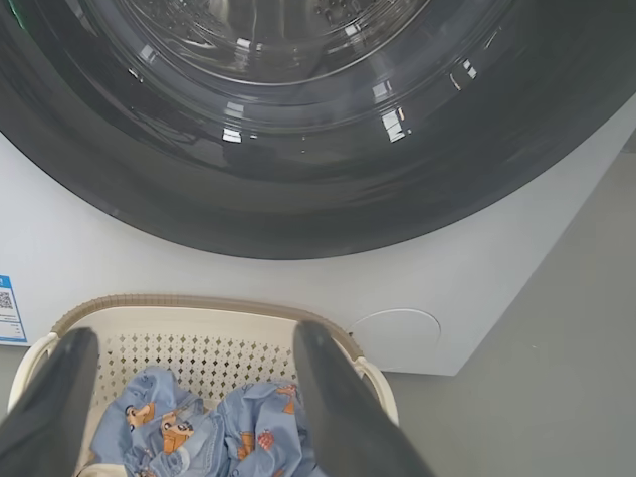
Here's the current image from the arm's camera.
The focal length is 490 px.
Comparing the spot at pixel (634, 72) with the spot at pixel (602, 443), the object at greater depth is the spot at pixel (602, 443).
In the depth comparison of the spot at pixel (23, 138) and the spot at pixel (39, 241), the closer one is the spot at pixel (23, 138).
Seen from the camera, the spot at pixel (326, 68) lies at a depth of 40.3 centimetres.
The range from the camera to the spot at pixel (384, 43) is 39.7 centimetres.
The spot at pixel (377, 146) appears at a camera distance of 39.2 centimetres.
